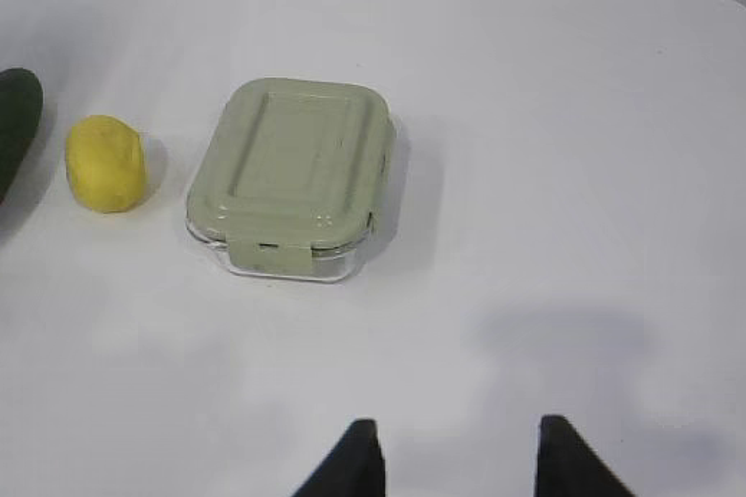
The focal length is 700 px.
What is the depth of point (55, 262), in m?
0.43
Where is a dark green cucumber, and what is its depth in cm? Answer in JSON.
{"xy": [20, 89], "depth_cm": 47.9}
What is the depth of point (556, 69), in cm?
57.4
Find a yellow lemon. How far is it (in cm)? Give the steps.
Position in the image: (107, 173)
Edge pixels: (106, 117), (106, 211)
Span in the image = 211 - 117 = 94 px
True span ≈ 6.1 cm
Distance from the camera = focal length · true span / span in the image = 700 · 6.1 / 94 = 45.4 cm
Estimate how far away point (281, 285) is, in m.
0.43
